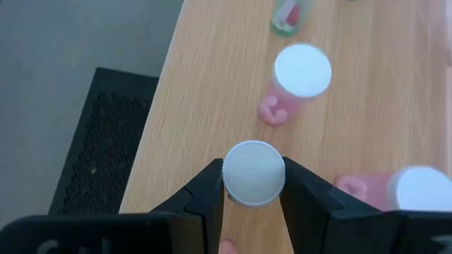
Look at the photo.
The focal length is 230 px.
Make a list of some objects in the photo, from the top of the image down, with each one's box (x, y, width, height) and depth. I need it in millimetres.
1. green translucent cup: [270, 0, 44, 37]; 166 mm
2. black rubber mat: [49, 68, 109, 146]; 543 mm

